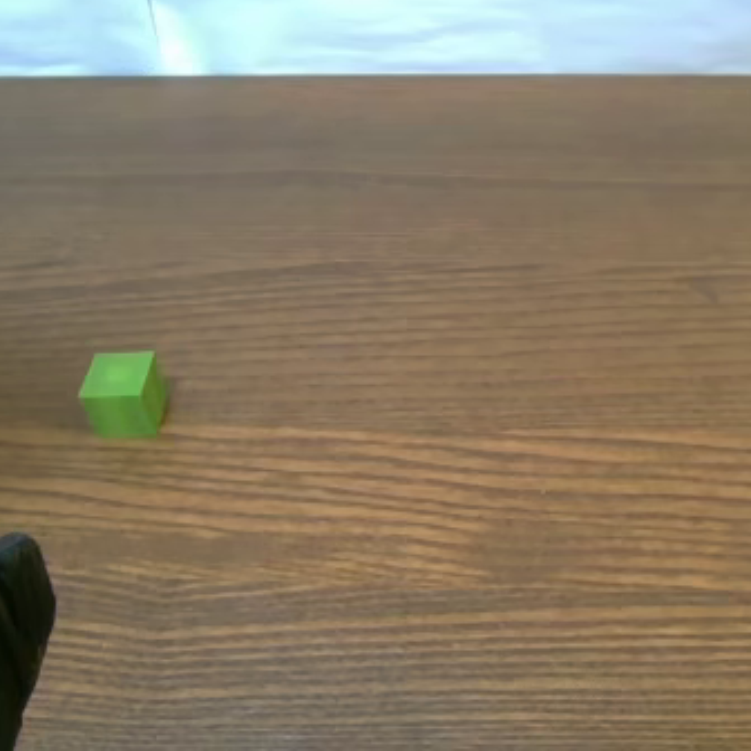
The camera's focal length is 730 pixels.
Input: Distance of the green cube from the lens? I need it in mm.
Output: The estimated depth of the green cube from the camera is 309 mm.
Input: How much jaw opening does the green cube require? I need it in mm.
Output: The physical width of the green cube comes out to 37 mm.
